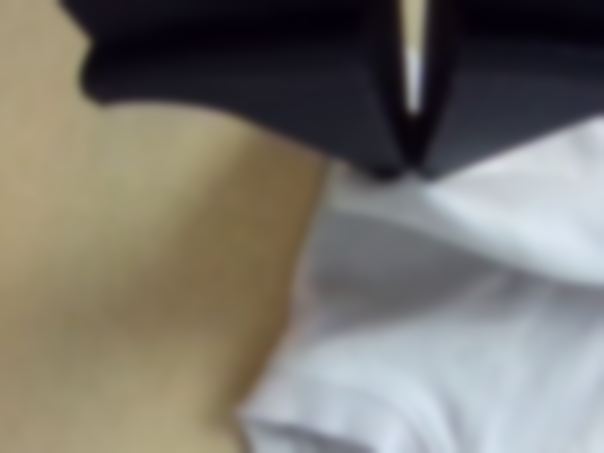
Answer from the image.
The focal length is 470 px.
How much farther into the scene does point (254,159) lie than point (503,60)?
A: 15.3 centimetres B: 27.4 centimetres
A
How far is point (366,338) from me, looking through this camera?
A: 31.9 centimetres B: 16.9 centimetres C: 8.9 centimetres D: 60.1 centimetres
B
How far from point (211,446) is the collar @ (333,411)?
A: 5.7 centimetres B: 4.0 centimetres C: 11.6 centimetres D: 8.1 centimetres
A
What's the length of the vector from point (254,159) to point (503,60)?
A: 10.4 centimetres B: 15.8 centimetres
B
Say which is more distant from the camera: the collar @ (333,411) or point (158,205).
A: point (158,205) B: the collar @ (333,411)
A
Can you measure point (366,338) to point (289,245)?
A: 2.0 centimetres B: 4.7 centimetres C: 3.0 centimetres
B
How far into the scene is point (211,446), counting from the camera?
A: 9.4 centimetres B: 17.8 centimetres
B
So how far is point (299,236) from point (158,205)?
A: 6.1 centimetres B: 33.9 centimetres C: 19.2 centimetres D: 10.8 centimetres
A
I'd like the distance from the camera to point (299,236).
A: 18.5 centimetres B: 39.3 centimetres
A
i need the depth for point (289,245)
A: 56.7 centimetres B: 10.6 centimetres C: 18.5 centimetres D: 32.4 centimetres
C
